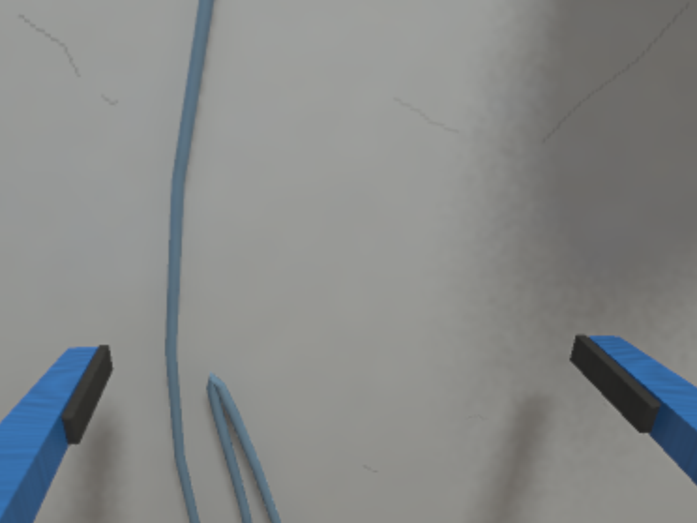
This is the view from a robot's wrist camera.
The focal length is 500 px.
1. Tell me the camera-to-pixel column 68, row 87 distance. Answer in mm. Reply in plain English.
The depth of pixel column 68, row 87 is 95 mm.
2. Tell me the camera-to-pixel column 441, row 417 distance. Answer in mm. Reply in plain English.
The depth of pixel column 441, row 417 is 146 mm.
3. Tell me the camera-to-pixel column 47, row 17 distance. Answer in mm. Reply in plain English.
The depth of pixel column 47, row 17 is 90 mm.
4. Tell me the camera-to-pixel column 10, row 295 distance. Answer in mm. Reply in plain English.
The depth of pixel column 10, row 295 is 111 mm.
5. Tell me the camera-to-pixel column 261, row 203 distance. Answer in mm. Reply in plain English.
The depth of pixel column 261, row 203 is 113 mm.
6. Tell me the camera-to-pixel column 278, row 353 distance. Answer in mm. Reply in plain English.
The depth of pixel column 278, row 353 is 130 mm.
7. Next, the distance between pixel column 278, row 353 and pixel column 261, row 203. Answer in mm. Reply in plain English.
The distance of pixel column 278, row 353 from pixel column 261, row 203 is about 41 mm.
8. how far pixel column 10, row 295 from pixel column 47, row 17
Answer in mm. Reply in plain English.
Measured in 3D, the distance from pixel column 10, row 295 to pixel column 47, row 17 is 66 mm.
